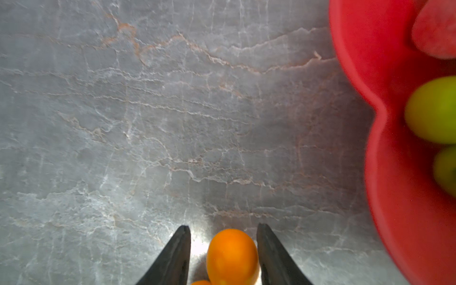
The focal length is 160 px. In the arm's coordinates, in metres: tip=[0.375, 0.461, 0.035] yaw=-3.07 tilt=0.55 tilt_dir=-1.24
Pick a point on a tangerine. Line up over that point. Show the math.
Tangerine: at (232, 254)
Where the gripper would land: (224, 232)
Offset right in the picture ≈ 0.005 m
Offset up in the picture ≈ -0.007 m
Picture right, in the arm's axes = (cos(yaw), sin(yaw)) = (cos(-3.07), sin(-3.07)) = (-0.997, -0.072)
Picture up, in the arm's axes = (-sin(yaw), cos(yaw)) = (0.072, -0.997)
Move = offset right × picture right + offset up × picture up = 0.005 × (-0.997, -0.072) + (-0.007) × (0.072, -0.997) = (-0.005, 0.007) m
Target = tip + move = (0.375, 0.461) + (-0.005, 0.007) = (0.370, 0.468) m
Distance to move = √((-0.005)² + 0.007²) = 0.009 m
Lined up before the move (within 0.02 m)? 0.009 < 0.02, so yes
